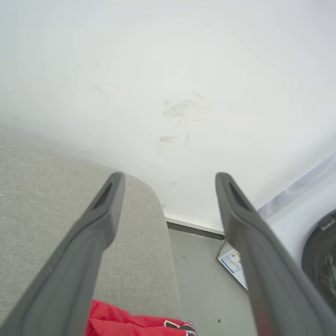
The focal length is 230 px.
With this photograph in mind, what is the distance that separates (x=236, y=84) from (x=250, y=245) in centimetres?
53.8

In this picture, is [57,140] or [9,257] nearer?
[9,257]

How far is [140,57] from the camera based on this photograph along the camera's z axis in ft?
1.538

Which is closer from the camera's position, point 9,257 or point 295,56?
point 9,257

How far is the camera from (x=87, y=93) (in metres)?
0.504

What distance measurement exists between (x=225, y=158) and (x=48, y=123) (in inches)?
19.76

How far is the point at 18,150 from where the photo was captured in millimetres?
338

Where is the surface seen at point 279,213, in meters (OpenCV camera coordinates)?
(0.403, 0.163, 0.822)

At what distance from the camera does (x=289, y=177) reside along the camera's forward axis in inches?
32.57

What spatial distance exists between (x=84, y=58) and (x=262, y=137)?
1.691ft

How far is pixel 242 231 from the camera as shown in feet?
0.263

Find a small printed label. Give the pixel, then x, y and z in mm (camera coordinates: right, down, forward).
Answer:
(232,261), at (217, 318, 769)

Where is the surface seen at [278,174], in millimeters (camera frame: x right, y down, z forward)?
(393, 24, 804)

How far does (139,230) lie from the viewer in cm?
36.8

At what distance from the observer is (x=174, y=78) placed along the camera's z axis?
1.679ft

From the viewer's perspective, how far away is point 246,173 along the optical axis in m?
0.770

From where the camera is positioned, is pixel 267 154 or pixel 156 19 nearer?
pixel 156 19

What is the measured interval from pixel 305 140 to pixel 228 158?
247 mm
